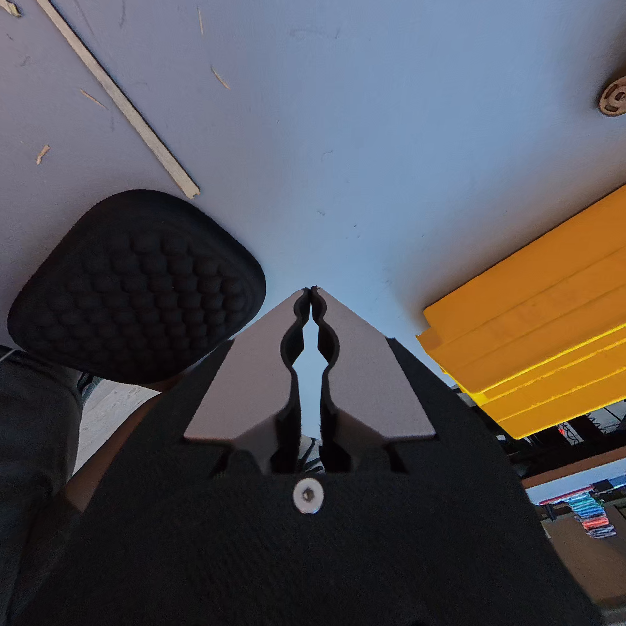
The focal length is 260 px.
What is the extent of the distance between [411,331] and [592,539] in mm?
7557

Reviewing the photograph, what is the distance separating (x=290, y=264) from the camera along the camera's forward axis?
0.21 metres

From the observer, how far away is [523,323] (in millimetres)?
207

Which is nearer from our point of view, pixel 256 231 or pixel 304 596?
pixel 304 596

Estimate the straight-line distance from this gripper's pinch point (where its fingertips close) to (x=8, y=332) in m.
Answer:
0.22

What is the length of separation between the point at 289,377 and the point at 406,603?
0.05 metres

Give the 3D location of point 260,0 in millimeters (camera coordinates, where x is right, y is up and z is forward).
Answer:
(-23, 136, 114)

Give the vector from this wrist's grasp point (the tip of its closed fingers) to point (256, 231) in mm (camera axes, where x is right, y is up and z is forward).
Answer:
(-38, 45, 33)

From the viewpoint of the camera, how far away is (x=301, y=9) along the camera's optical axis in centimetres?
11.8

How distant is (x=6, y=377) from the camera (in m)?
0.28

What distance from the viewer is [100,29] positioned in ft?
0.37

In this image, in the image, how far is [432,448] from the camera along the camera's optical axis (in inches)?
2.44

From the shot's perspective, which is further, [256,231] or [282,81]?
[256,231]

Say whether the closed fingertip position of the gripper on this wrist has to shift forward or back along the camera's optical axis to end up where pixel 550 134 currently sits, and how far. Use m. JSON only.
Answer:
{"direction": "forward", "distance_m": 0.025}

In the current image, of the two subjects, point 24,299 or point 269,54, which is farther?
point 24,299

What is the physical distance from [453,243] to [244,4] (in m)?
0.20

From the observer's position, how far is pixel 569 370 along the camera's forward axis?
0.32 metres

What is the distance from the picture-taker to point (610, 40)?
14.8cm

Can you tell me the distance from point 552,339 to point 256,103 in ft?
0.80

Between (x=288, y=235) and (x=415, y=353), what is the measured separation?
9.44 inches

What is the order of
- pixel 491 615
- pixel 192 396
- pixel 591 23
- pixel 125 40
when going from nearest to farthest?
pixel 491 615, pixel 192 396, pixel 125 40, pixel 591 23

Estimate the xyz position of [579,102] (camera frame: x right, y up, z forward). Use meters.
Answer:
(0.170, 0.134, 0.167)

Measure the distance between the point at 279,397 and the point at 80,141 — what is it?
0.17 metres

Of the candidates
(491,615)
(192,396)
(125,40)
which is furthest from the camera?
(125,40)

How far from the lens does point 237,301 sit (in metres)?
0.20

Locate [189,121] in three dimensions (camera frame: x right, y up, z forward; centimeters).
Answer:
(-6.5, 10.0, 13.8)

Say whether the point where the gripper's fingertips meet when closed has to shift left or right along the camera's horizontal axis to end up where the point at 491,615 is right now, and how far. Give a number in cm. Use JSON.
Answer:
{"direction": "right", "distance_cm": 2.7}
